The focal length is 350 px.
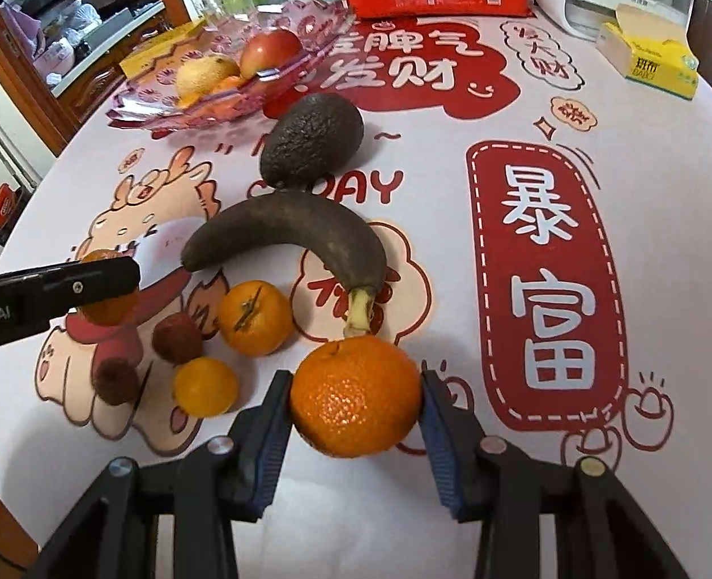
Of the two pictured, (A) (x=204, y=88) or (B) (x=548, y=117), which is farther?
(A) (x=204, y=88)

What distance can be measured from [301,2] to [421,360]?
426 mm

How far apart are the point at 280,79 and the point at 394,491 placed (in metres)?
0.279

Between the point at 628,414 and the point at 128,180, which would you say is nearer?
the point at 628,414

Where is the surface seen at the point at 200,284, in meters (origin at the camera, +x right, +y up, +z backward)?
(-0.104, 0.003, -0.215)

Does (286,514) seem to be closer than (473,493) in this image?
No

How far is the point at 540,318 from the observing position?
0.562 ft

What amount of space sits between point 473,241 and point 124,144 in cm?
42.3

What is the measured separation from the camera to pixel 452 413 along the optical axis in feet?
0.294

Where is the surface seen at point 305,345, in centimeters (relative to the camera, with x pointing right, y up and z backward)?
(-2.8, -3.0, -18.5)

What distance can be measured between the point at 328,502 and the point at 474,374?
0.319 ft

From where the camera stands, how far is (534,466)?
6.6cm

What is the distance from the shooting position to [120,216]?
0.271m

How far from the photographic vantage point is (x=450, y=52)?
32.0 cm

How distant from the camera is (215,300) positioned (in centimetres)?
20.8

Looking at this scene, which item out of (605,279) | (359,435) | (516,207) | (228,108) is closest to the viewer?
(359,435)

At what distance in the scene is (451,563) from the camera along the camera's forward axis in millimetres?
122

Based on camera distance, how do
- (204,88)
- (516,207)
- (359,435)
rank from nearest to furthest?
(359,435), (516,207), (204,88)

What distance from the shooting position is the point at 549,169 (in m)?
0.219

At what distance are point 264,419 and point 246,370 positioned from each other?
0.329ft

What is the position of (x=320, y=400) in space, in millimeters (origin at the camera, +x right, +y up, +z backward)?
(-10, -33, -98)

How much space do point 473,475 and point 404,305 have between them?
0.123m

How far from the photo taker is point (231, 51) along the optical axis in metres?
0.352
